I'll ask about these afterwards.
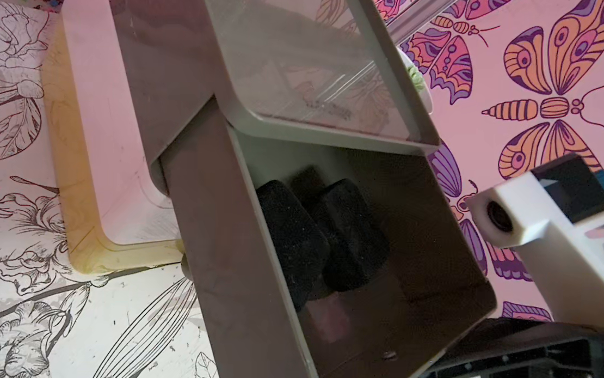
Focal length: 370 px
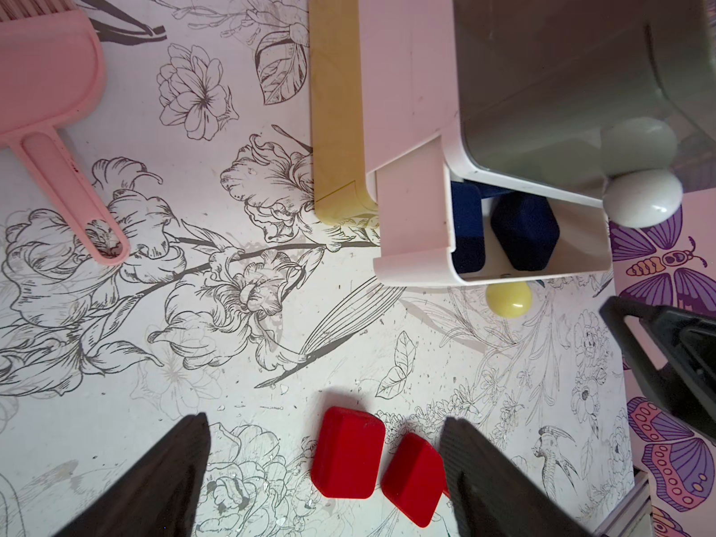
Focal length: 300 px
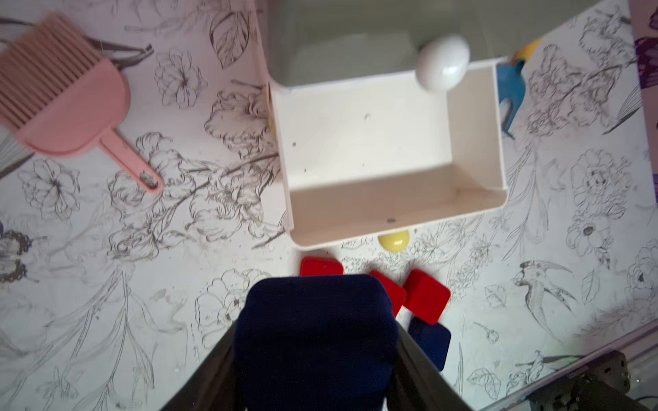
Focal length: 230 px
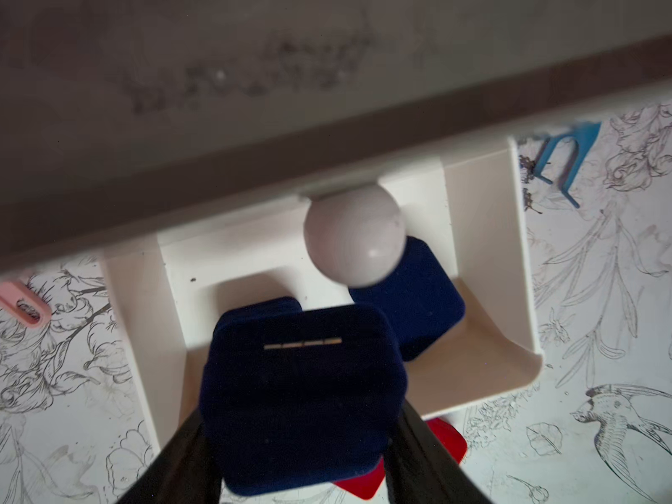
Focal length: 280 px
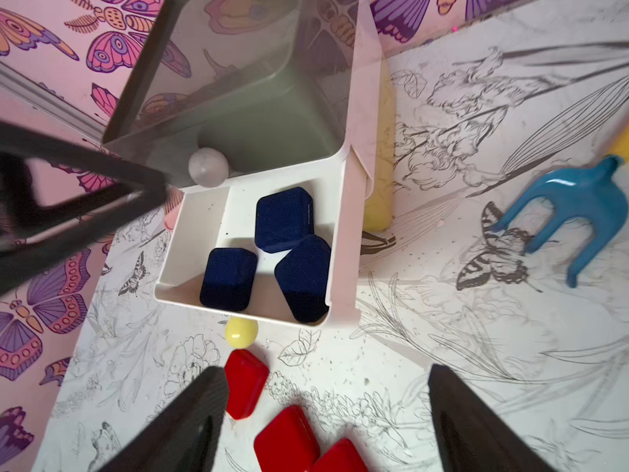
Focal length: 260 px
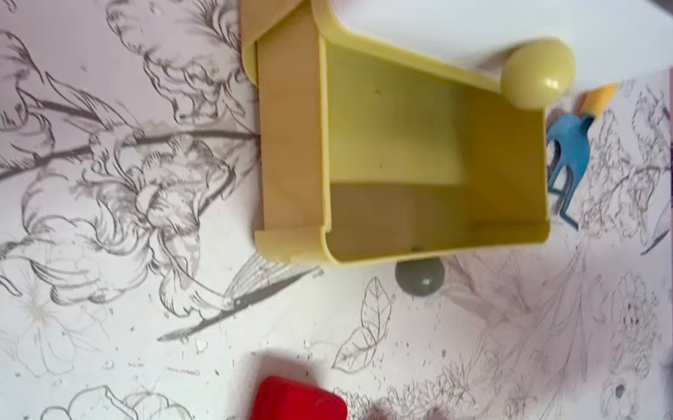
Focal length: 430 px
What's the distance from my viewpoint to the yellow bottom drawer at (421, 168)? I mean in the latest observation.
about 32.9 centimeters

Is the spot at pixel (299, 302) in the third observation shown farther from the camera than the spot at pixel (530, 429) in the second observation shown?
no

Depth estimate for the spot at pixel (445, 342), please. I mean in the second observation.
about 34.4 centimeters

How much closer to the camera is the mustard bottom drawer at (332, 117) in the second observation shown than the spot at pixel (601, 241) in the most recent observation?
29.4 centimeters

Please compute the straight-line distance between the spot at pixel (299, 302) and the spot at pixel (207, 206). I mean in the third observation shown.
about 24.6 centimeters

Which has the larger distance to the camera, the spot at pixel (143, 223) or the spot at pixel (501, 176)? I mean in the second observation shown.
the spot at pixel (143, 223)

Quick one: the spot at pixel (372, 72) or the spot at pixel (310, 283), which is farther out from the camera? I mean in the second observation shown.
the spot at pixel (310, 283)

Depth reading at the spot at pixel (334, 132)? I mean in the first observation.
about 19.0 centimeters

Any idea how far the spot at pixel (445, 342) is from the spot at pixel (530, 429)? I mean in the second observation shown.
about 20.3 centimeters

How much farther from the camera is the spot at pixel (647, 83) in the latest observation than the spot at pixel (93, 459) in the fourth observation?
37.7 centimeters

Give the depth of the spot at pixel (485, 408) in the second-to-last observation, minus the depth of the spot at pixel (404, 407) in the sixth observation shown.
-23.9 centimeters

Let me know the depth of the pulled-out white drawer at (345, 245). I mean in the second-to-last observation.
about 20.4 centimeters

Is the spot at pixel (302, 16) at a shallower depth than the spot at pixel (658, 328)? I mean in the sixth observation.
yes

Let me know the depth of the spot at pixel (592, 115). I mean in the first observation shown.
about 67.8 centimeters

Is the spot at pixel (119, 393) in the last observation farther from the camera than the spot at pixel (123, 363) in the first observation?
no

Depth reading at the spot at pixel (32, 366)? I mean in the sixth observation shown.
about 15.9 centimeters

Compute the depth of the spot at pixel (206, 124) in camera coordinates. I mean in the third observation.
about 27.7 centimeters

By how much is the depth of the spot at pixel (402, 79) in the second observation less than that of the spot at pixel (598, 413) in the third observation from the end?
16.5 centimeters

